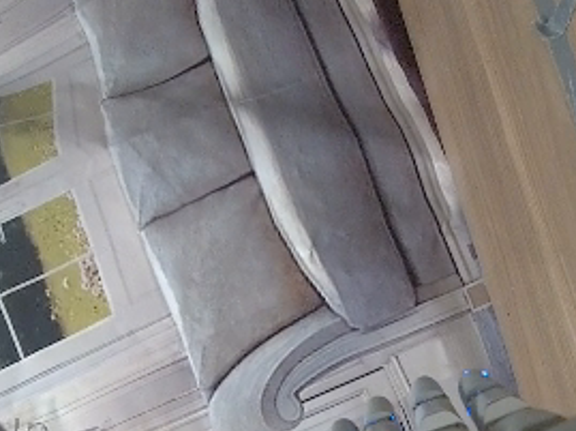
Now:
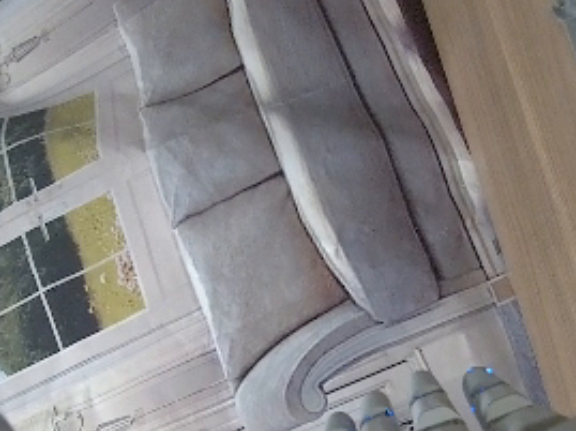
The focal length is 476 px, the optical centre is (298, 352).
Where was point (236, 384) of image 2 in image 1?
[209, 393]
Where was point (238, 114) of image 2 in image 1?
[206, 109]
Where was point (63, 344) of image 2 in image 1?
[24, 352]
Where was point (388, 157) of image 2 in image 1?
[363, 158]
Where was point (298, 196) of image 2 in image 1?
[271, 198]
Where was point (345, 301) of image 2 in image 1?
[321, 307]
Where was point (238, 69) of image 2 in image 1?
[206, 61]
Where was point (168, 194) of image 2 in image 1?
[133, 194]
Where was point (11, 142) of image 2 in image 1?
out of view
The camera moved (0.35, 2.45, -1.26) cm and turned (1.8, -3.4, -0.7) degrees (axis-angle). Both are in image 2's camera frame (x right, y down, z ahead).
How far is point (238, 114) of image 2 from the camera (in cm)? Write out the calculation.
Match in image 1: (206, 109)
Lens distortion: small, but non-square pixels can throw off triangulation
Estimated depth ≈ 61.2 cm
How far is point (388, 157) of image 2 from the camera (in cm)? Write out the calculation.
Match in image 1: (363, 158)
Lens distortion: small, but non-square pixels can throw off triangulation
Estimated depth ≈ 55.7 cm
